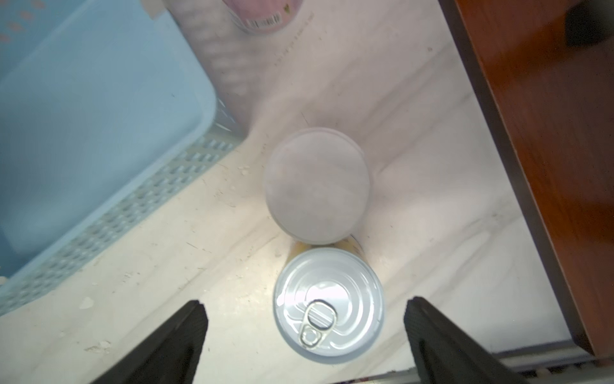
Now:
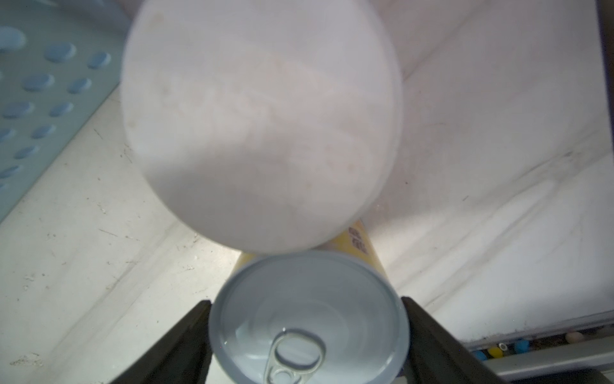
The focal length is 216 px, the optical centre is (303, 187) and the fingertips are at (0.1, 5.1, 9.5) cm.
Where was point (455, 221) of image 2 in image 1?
[426, 256]
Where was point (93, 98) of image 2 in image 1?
[212, 163]
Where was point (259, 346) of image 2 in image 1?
[298, 311]
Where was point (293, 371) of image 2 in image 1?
[317, 330]
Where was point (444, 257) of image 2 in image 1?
[421, 282]
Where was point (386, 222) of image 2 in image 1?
[379, 253]
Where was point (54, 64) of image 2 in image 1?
[204, 148]
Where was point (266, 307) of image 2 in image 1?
[305, 284]
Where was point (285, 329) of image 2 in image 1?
[314, 300]
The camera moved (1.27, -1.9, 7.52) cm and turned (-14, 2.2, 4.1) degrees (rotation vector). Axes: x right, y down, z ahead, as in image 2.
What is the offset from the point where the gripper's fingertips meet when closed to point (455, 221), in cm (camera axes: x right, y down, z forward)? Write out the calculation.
Same point in image 1: (426, 256)
Lens distortion: small
Corrected for the turn = (426, 256) rotated by (14, -2.2, -4.1) degrees = (413, 192)
Disparity in x = 413 - 455 = -42 px
Pixels from centre = 413 - 303 = 110 px
Depth = (focal length · move right - pixels from centre · move ahead) / disparity = (216 · 1.27 - 110 · 7.52) / (-42) = (274.32 - 827.2) / (-42) = -552.88 / (-42) = 13.2 cm
Right of the camera = (x - centre x) · depth / focal length = (455 - 303) · 13.2 / 216 = 9.3 cm
Down from the camera = (y - centre y) · depth / focal length = (221 - 187) · 13.2 / 216 = 2.1 cm
Offset = (right, down, depth) - fingertips = (9.3, 2.1, 13.2) - (0.1, 5.1, 9.5) = (9.2, -3.0, 3.7) cm
Would closing now pinch that exact spot? no
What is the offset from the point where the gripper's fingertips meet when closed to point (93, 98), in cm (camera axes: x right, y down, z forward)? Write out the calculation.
Same point in image 1: (212, 163)
Lens distortion: small
Corrected for the turn = (212, 163) rotated by (14, -2.2, -4.1) degrees = (193, 114)
Disparity in x = 193 - 93 = 100 px
Pixels from centre = 193 - 303 = -110 px
Depth = (focal length · move right - pixels from centre · move ahead) / disparity = (216 · 1.27 - (-110) · 7.52) / 100 = (274.32 - (-827.2)) / 100 = 1101.52 / 100 = 11.0 cm
Right of the camera ≈ -10.7 cm
Down from the camera ≈ -4.3 cm
Offset = (right, down, depth) - fingertips = (-10.7, -4.3, 11.0) - (0.1, 5.1, 9.5) = (-10.8, -9.4, 1.5) cm
Would closing now pinch that exact spot? no
